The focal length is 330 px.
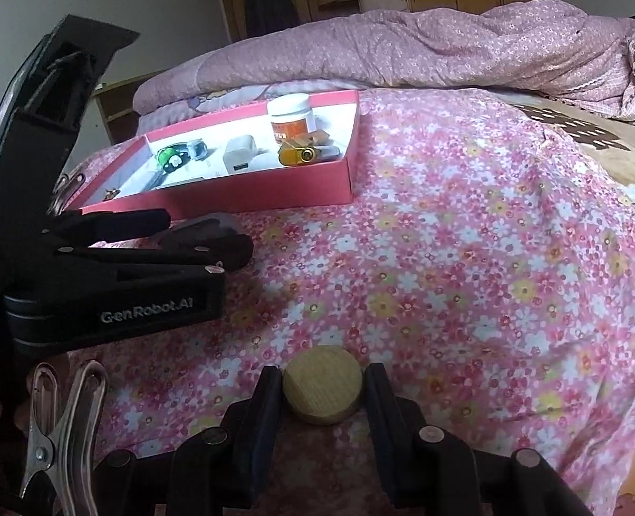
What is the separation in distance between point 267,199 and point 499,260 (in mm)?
150

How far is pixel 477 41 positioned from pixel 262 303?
0.721 metres

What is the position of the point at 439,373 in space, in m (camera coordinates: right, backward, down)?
(0.047, -0.113, 0.044)

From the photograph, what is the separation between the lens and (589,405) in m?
0.082

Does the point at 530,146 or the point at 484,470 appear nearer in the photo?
the point at 484,470

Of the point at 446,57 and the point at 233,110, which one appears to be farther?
the point at 446,57

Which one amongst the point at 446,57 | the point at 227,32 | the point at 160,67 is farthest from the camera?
the point at 227,32

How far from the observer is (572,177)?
19.0cm

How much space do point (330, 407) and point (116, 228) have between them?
165mm

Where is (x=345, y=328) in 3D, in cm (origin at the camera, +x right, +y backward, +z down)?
(1.3, -14.2, 3.1)

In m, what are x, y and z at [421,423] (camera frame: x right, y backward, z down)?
(0.030, -0.080, 0.046)

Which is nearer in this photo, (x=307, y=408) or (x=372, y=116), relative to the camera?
(x=307, y=408)

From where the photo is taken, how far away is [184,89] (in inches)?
31.94

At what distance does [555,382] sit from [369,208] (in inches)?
5.79

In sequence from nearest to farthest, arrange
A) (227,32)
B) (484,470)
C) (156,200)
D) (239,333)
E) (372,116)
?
1. (484,470)
2. (239,333)
3. (156,200)
4. (372,116)
5. (227,32)

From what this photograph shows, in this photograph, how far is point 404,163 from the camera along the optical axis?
0.774 ft

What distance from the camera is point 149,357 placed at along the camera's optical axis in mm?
150

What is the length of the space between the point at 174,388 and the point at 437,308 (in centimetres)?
12.9

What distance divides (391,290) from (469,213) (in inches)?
2.91

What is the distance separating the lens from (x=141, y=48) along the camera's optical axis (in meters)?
1.733

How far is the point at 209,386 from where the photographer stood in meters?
0.133

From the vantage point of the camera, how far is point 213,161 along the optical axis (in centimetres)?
30.8

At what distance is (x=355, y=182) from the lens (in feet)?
0.745
